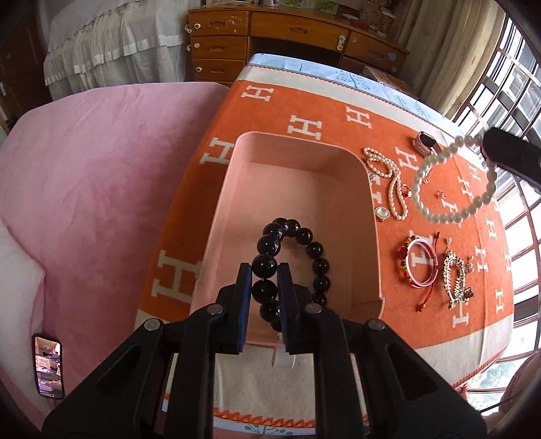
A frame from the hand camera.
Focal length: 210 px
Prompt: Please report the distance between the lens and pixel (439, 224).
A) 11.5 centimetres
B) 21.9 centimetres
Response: B

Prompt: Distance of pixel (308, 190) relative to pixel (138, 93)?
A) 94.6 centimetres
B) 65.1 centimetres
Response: B

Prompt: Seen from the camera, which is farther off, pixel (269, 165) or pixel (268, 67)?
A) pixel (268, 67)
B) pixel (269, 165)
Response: A

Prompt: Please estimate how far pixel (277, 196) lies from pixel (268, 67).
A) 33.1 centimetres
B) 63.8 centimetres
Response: A

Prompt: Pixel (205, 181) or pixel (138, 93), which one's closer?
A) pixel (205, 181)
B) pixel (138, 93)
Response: A

